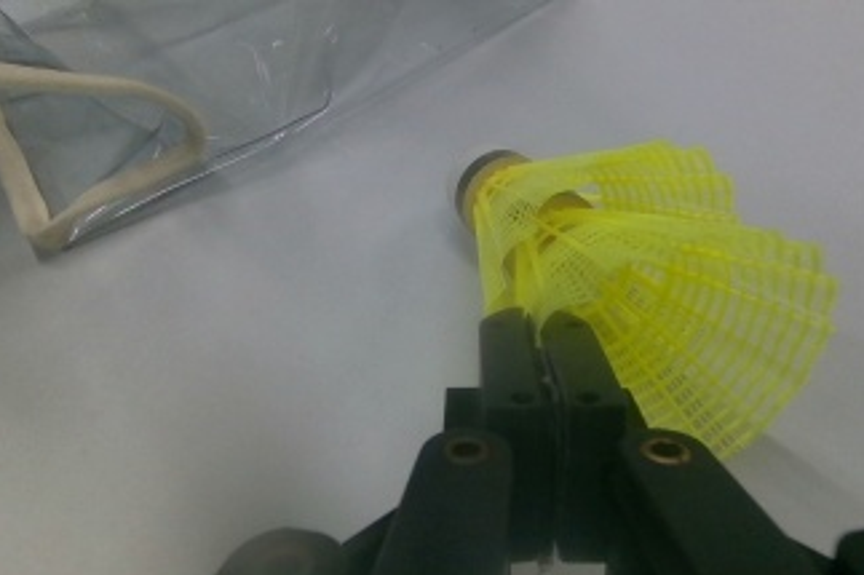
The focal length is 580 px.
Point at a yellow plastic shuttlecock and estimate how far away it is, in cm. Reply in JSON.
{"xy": [619, 244], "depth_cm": 11.5}
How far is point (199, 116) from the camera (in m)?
0.202
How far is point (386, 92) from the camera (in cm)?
23.5
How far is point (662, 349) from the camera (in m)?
0.134
